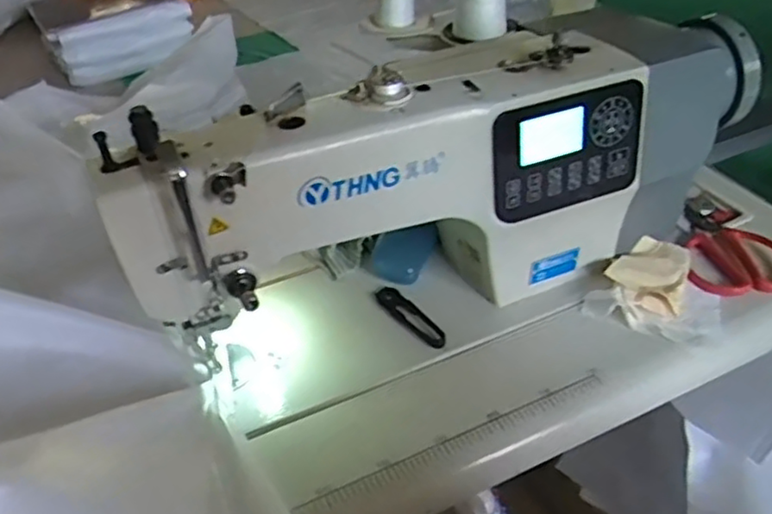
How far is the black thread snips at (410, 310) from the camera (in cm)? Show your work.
Edge pixels: (378, 290), (444, 346)
Physical span ≈ 8.6 cm
Span in pixels = sqrt((444 - 378)^2 + (346 - 290)^2) = 87 px
Focal length ≈ 680 px
Depth = focal length * physical span / span in pixels = 680 * 8.6 / 87 = 67.2 cm
